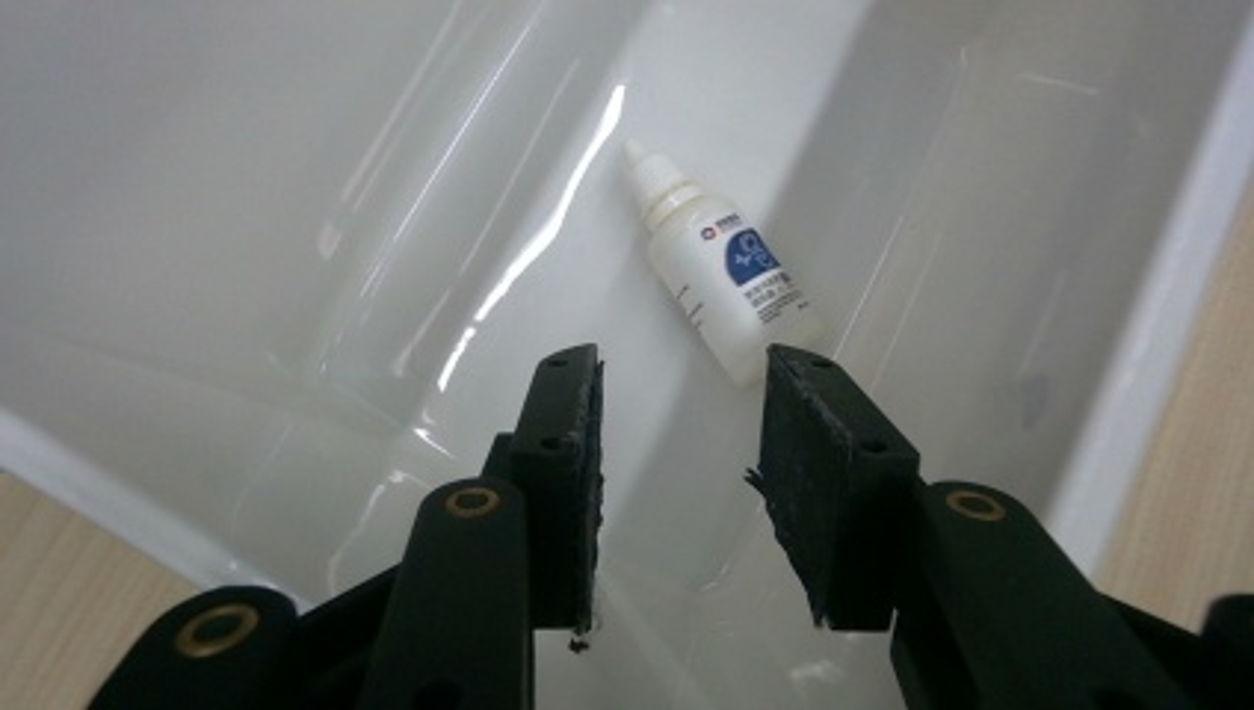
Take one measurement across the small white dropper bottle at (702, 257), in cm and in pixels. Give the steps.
Physical size ≈ 3.3 cm
Edge pixels: (665, 283), (750, 224)
Size in pixels = sqrt((750 - 665)^2 + (283 - 224)^2) = 103 px
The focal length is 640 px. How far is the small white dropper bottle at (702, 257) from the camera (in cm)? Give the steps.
Distance = focal length * physical size / size in pixels = 640 * 3.3 / 103 = 20.5 cm
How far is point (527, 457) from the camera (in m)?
0.075
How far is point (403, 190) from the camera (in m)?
0.220
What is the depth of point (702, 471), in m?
0.204
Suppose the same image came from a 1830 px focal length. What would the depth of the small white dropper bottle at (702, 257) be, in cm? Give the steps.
Distance = focal length * physical size / size in pixels = 1830 * 3.3 / 103 = 58.6 cm
